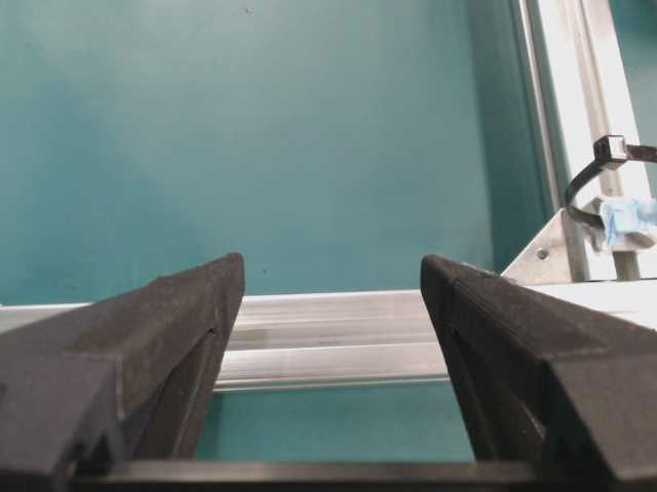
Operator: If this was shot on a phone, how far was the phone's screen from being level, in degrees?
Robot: Around 18 deg.
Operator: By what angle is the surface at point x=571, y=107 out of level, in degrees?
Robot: Around 3 deg.
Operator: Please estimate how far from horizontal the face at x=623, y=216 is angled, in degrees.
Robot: Around 3 deg.
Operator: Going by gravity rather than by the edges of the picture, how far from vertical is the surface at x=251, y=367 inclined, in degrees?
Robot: Around 87 deg.
